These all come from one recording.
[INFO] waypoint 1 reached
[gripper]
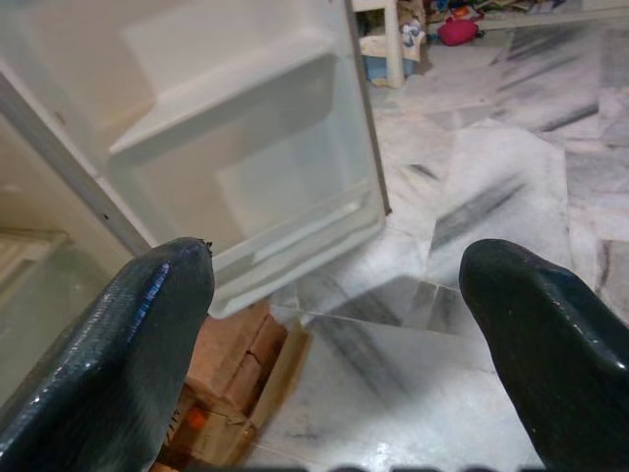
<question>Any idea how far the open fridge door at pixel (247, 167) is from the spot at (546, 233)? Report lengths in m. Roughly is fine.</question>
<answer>0.76m</answer>
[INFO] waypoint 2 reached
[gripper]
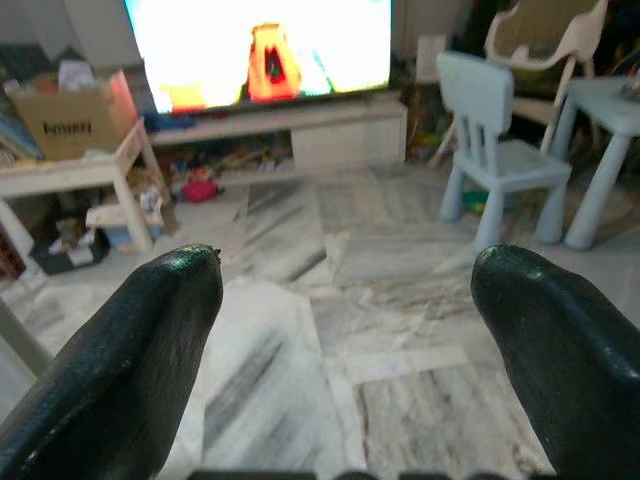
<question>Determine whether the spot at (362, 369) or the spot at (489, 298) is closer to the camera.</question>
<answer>the spot at (489, 298)</answer>
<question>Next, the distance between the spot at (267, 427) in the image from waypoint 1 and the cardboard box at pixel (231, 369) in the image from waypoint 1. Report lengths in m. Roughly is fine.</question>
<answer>0.17m</answer>
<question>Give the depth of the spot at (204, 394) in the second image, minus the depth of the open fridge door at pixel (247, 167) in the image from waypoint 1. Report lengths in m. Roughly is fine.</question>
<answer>0.39m</answer>
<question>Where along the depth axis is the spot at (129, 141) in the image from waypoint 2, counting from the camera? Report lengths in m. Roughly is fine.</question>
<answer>1.57m</answer>
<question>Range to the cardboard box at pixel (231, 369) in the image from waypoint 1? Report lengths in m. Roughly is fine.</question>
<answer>0.77m</answer>
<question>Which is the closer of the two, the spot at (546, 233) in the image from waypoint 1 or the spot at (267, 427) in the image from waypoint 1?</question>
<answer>the spot at (267, 427) in the image from waypoint 1</answer>
